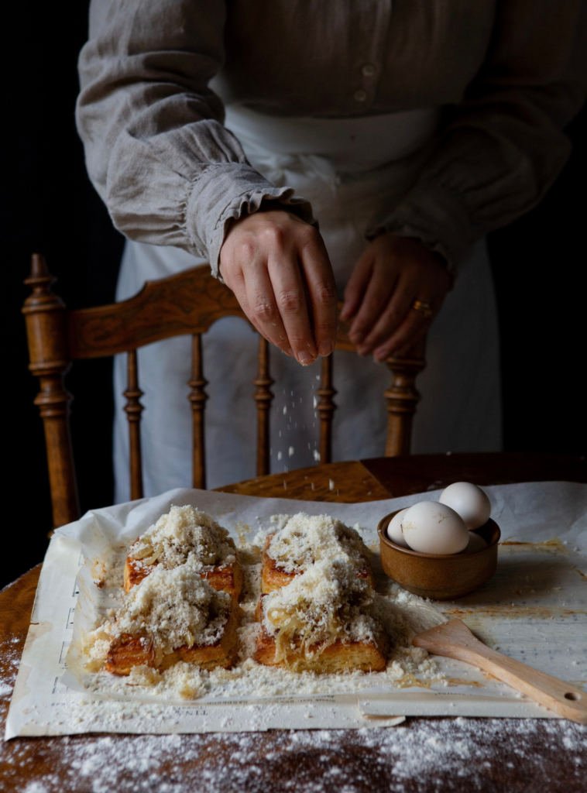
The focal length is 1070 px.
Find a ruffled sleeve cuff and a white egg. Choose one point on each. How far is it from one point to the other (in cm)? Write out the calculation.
Ruffled sleeve cuff: pixel (230, 205), depth ≈ 91.8 cm
White egg: pixel (434, 529), depth ≈ 86.6 cm
Offset across the image ≈ 31.9 cm
Depth offset = 91.8 - 86.6 = 5.2 cm
Total distance = √(offset across the image² + depth offset²) = √(31.9² + 5.2²) = 32.3 cm
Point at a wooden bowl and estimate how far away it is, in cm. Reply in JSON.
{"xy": [438, 567], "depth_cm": 86.5}
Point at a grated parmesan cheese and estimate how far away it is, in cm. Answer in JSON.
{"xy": [320, 609], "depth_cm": 79.7}
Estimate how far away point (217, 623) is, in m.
0.805
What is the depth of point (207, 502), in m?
1.056
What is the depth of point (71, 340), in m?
1.180
